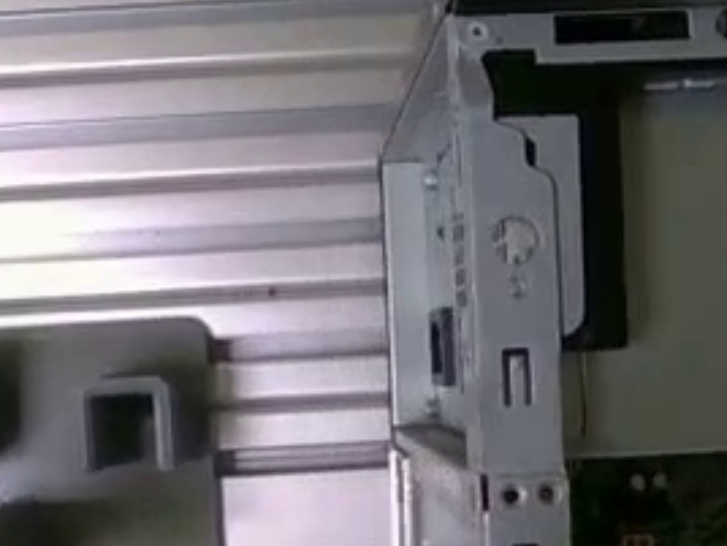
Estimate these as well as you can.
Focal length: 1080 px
Tell me the distance from the viewpoint to the spot at x=1, y=525. (in inches) -> ~13 inches
Tell me the distance from the viewpoint to the spot at x=88, y=44. (in inches) -> ~15 inches
Tell me the distance from the viewpoint to the spot at x=310, y=539. (in inches) -> ~15 inches
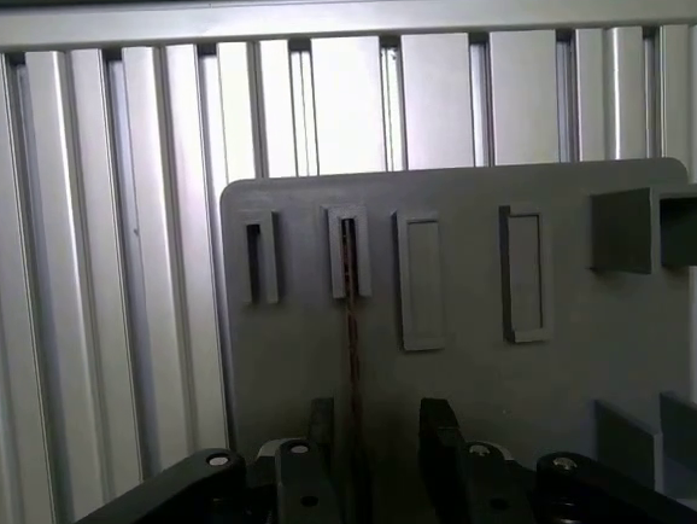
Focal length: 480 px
Tell me the distance from the viewpoint to the spot at x=332, y=500. (in inches) -> ~4 inches
Tell me the distance from the viewpoint to the spot at x=356, y=57. (in inches) -> ~8 inches
Tell me the distance from the viewpoint to the spot at x=124, y=498. (in inches) -> ~4 inches
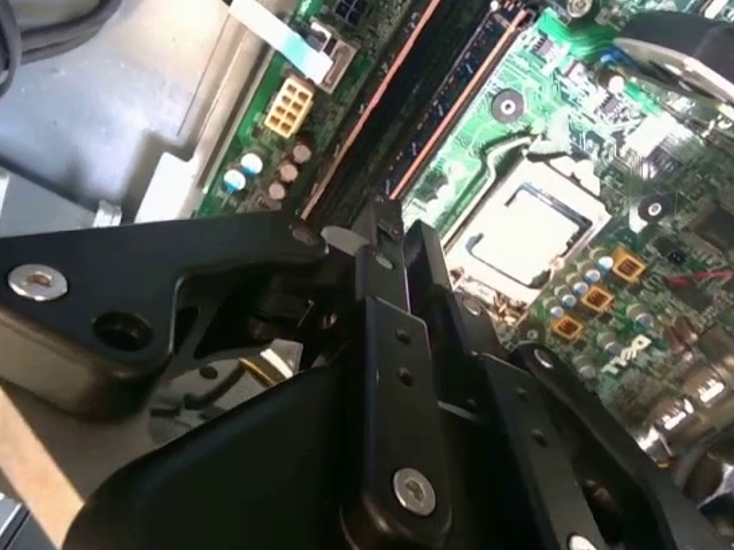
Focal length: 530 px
Tell me the distance from the viewpoint to the spot at x=113, y=545. (in inches) -> ~2 inches
Tell me the distance from the viewpoint to the spot at x=40, y=113. (in inches) -> ~8 inches
Tell me the distance from the viewpoint to the spot at x=659, y=38. (in inches) -> ~5 inches
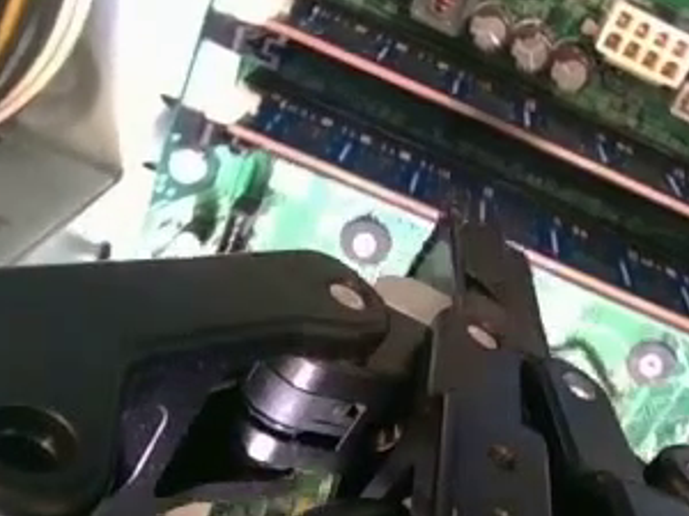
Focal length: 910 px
Tell me the distance from the viewpoint to the spot at x=44, y=329. (in inches) -> ~3 inches
Tell me the distance from the viewpoint to the spot at x=99, y=79. (in inches) -> ~9 inches
Tell me the distance from the viewpoint to the spot at x=3, y=152. (in inches) -> ~8 inches
